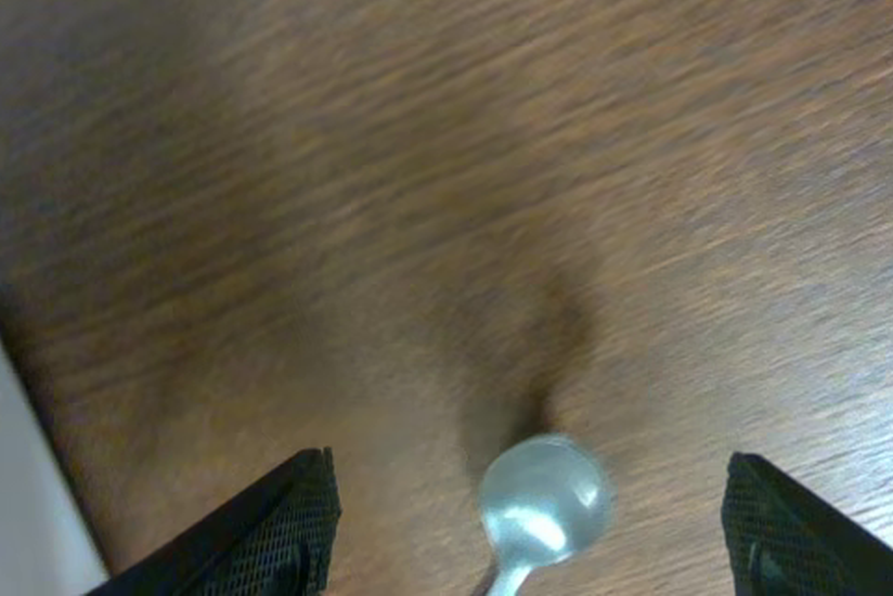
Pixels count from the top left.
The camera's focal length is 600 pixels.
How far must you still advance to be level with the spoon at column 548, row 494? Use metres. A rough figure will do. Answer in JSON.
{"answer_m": 0.02}
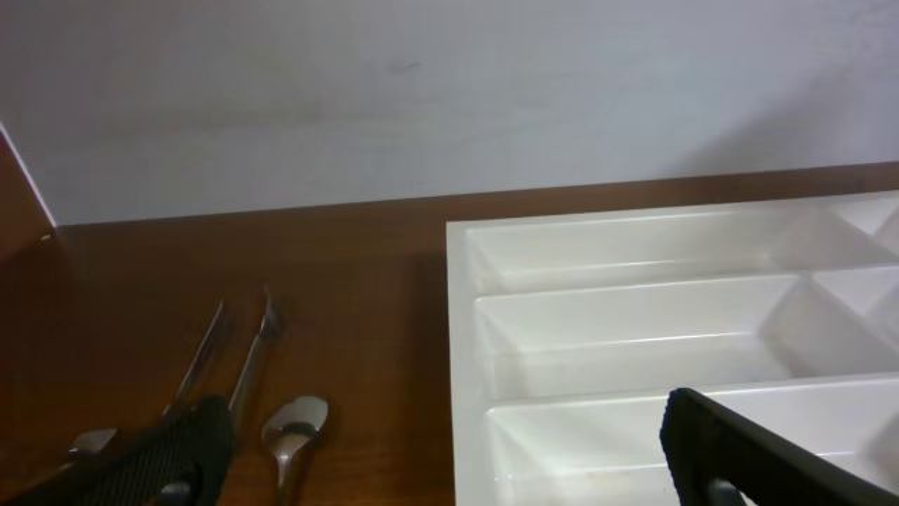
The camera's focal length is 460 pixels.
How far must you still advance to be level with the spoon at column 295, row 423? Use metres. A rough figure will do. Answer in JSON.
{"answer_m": 0.15}
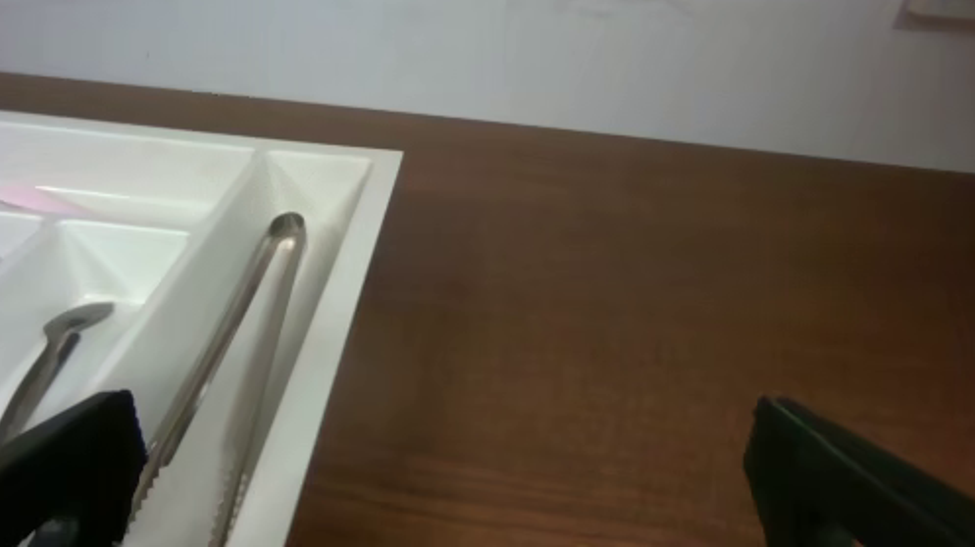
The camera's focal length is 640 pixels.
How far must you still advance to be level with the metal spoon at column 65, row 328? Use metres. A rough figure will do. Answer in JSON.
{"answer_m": 0.20}
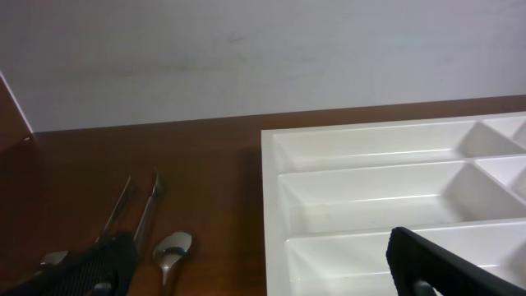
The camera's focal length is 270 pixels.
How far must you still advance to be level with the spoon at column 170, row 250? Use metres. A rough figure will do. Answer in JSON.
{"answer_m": 0.15}
